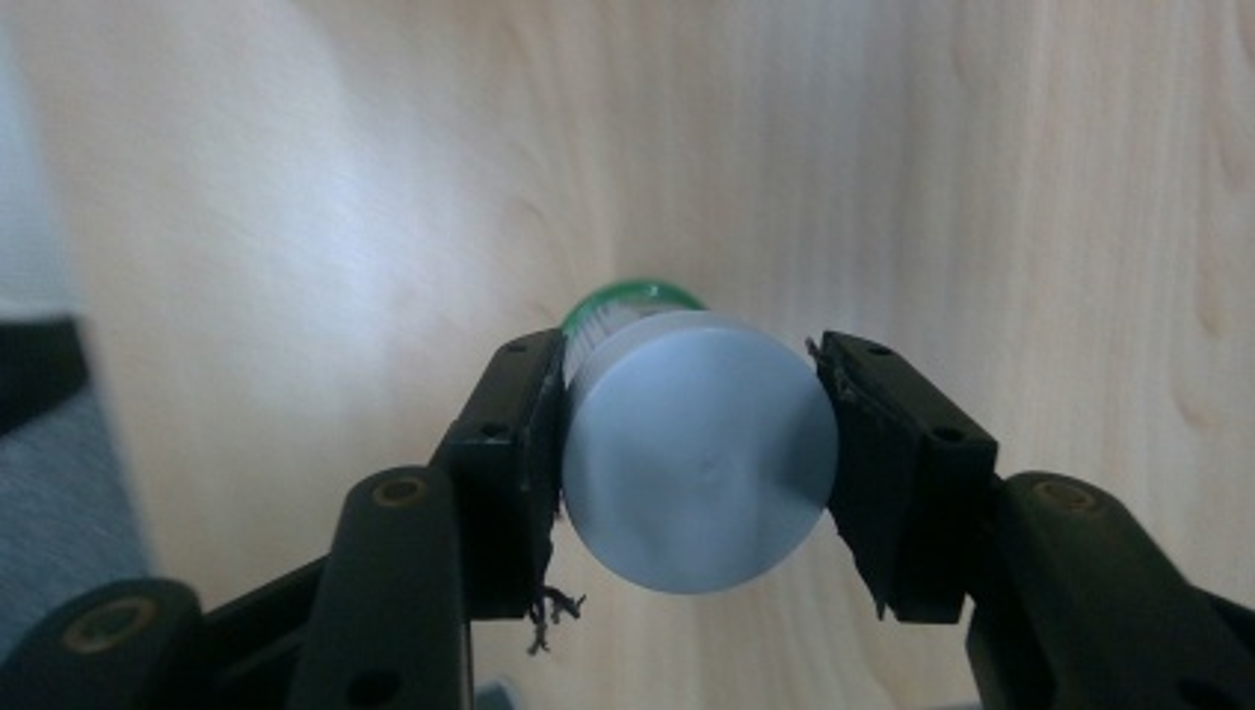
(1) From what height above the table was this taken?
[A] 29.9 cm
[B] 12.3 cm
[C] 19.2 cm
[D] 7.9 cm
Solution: C
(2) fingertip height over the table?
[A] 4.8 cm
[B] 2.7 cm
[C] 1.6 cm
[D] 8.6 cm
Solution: D
